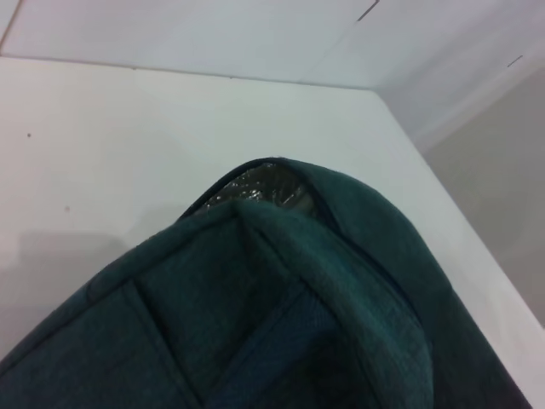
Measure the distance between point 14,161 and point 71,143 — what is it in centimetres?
4.8

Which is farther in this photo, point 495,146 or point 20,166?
point 495,146

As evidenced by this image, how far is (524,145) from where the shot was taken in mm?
1351

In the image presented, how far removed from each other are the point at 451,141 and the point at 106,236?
4.157ft

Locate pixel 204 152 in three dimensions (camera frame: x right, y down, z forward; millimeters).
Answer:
(-56, -49, 469)

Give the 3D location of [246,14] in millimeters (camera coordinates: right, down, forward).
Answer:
(-18, -173, 470)

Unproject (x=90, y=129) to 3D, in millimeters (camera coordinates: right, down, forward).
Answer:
(-132, -58, 392)

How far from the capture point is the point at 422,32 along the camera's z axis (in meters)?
0.704

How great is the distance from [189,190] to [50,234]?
130mm

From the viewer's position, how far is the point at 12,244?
0.994ft

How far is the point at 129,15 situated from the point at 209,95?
0.452 ft

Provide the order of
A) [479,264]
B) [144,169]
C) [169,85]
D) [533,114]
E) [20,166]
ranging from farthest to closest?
[533,114] → [479,264] → [169,85] → [144,169] → [20,166]

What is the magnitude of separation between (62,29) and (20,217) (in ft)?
0.484

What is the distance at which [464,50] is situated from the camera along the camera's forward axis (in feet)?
2.832

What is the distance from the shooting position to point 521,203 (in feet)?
4.563

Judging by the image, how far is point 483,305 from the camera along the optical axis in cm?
68.1

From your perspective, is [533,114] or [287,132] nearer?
[287,132]

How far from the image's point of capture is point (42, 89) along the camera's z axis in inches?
15.04

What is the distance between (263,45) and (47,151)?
26.3 centimetres

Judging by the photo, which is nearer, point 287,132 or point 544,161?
point 287,132

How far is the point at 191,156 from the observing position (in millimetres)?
454

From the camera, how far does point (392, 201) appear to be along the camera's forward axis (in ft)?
2.203

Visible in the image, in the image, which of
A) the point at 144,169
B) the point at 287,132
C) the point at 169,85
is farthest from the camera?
the point at 287,132
